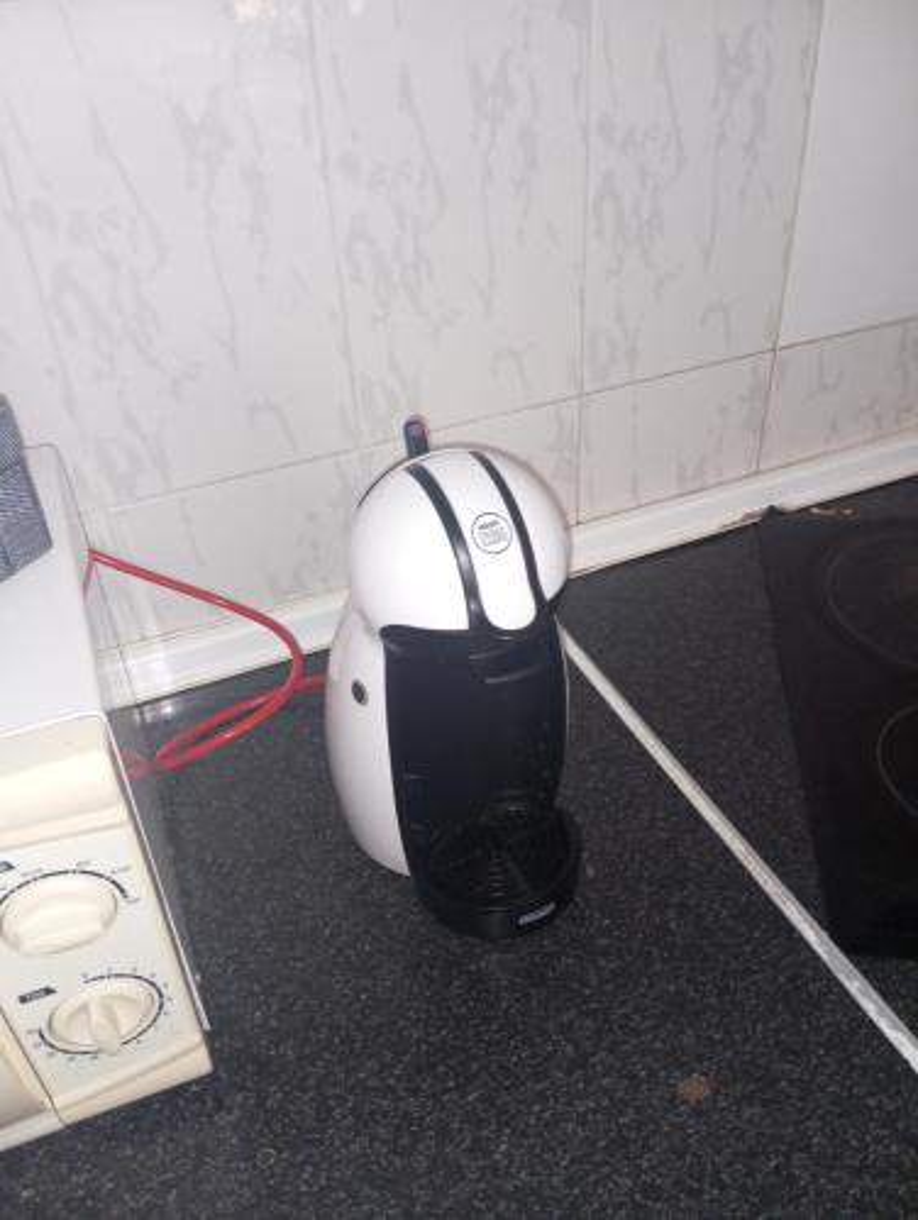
Q1. Estimate the distance from the camera to the black plastic base. (Unit: metres)
A1. 0.766

Q2. I'm curious how long the white kitchen appliance near 457,686 is. (Unit: metres)
A2. 0.278

Q3. From the white kitchen appliance near 457,686, how far is the black plastic base near 504,872? (Unit: metres)
A3. 0.125

Q4. What depth would a depth sensor at the camera report for the white kitchen appliance near 457,686? (Unit: metres)
A4. 0.713

